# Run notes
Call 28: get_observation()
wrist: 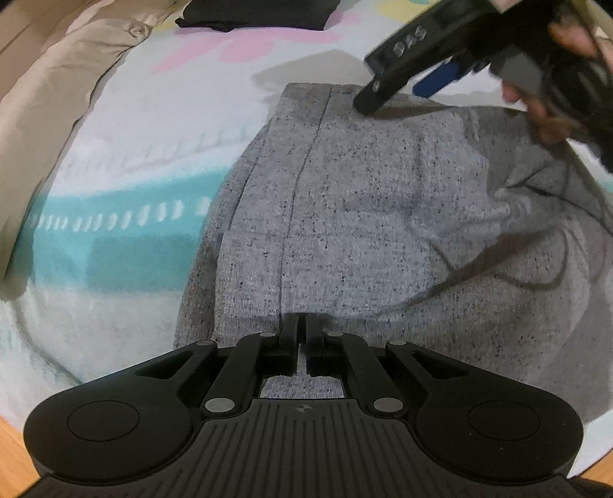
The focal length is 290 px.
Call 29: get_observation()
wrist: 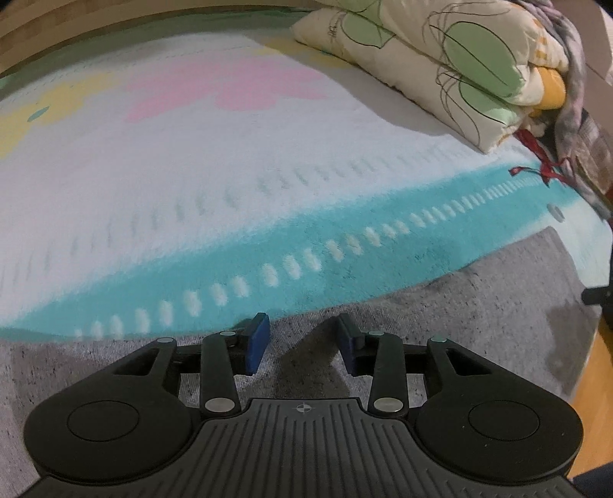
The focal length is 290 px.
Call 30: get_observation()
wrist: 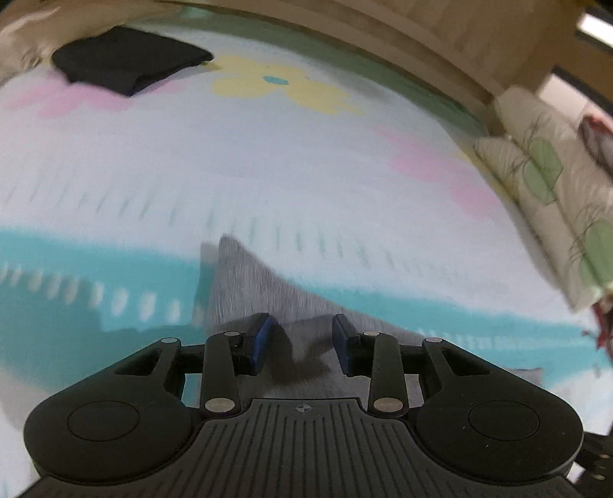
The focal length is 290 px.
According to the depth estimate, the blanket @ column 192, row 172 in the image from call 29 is 225 mm from the camera.
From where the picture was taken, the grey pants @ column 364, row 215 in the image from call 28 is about 162 mm away.
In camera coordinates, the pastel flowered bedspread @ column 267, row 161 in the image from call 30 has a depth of 276 mm.
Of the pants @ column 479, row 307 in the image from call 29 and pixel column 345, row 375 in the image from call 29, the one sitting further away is the pants @ column 479, row 307 in the image from call 29.
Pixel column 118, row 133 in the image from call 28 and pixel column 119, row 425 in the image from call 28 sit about 312 mm from each other.
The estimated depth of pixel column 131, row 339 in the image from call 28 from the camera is 175 mm.
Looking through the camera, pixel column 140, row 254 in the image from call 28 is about 195 mm away.
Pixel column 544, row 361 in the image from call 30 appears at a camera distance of 256 mm.
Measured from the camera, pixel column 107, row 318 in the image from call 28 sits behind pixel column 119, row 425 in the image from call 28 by 132 mm.
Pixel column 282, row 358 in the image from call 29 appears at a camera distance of 143 mm.
